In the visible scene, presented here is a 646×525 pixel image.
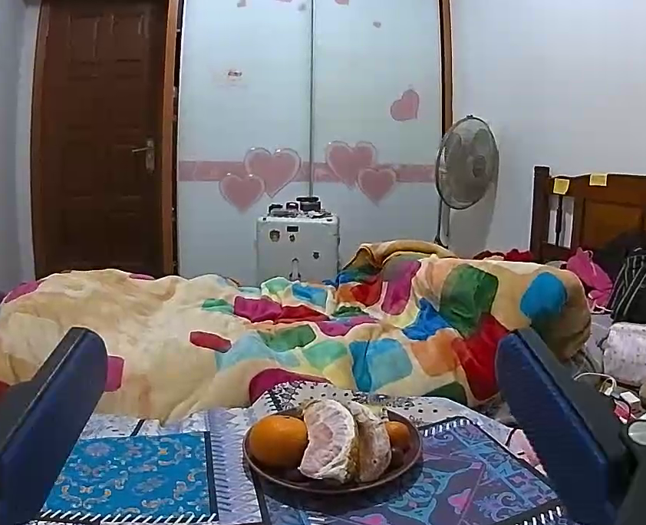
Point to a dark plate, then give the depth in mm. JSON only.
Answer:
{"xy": [282, 474], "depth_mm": 448}

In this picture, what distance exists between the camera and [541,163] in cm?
185.3

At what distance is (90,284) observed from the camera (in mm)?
976

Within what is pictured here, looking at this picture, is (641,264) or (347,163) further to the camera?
(347,163)

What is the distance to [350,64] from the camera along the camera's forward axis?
231.6 centimetres

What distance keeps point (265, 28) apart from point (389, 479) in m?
2.26

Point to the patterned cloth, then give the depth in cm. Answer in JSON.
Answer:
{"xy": [179, 478], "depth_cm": 45.2}

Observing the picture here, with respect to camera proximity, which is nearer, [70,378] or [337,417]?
[70,378]

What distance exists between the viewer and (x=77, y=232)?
2656mm

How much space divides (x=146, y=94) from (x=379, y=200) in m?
1.54

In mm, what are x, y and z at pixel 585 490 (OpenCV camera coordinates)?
(53, 48, 78)

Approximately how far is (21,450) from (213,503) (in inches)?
15.74

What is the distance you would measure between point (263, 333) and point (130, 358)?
0.31 meters

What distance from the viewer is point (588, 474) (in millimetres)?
78

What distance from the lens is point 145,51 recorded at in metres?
2.53

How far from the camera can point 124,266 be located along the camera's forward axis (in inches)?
108.78

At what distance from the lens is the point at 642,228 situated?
1338 mm

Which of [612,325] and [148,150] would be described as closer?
[612,325]

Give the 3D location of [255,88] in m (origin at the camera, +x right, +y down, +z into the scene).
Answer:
(-0.338, -0.863, 2.228)
